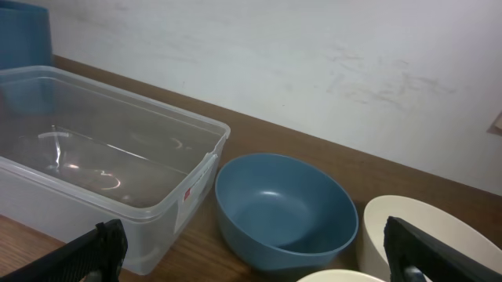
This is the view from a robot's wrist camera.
**Exercise: find the lateral displacement from the fingertips to the blue bowl at (x=288, y=214).**
54 mm right.

**Exercise: find the lateral displacement from the fingertips to the container at (x=108, y=157).**
215 mm left.

**How far is it, along the gripper's heading, from the fingertips to the container at (x=108, y=157)?**
266 mm.

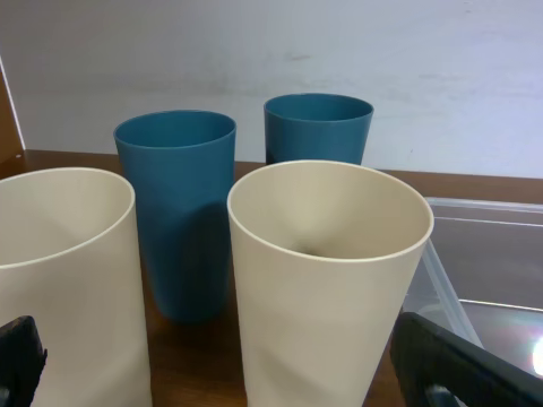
**Exercise: find the lateral displacement from the fingertips to the blue cup at (x=180, y=243).**
29 mm left.

**How far is it, along the gripper's heading, from the fingertips to the blue cup at (x=180, y=243)?**
163 mm.

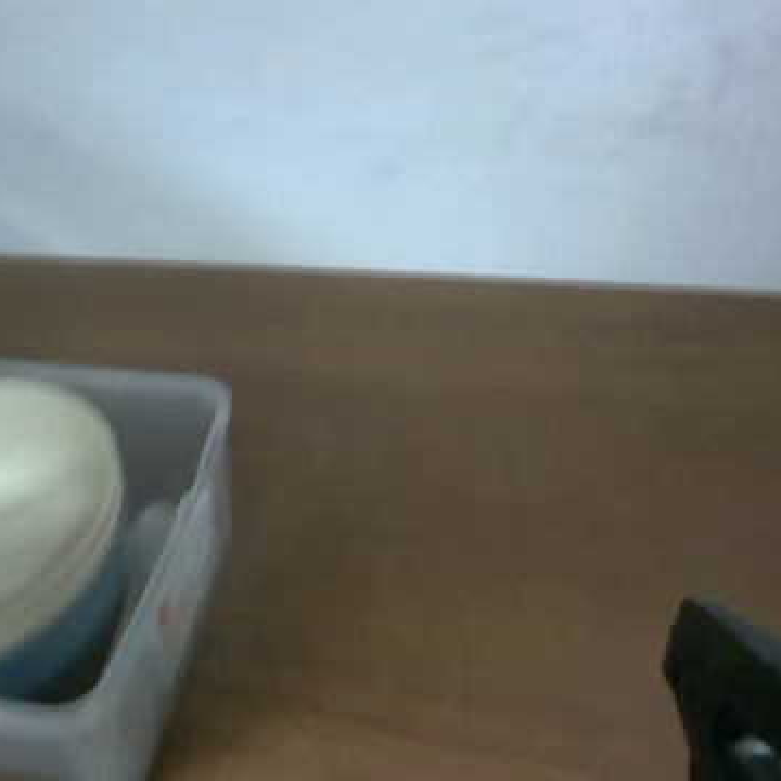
**Exercise: find the lateral displacement from the fingertips to the container at (x=87, y=738).**
75 mm left.

**How far is it, along the gripper's heading, from the fingertips to the container at (x=87, y=738)?**
105 mm.

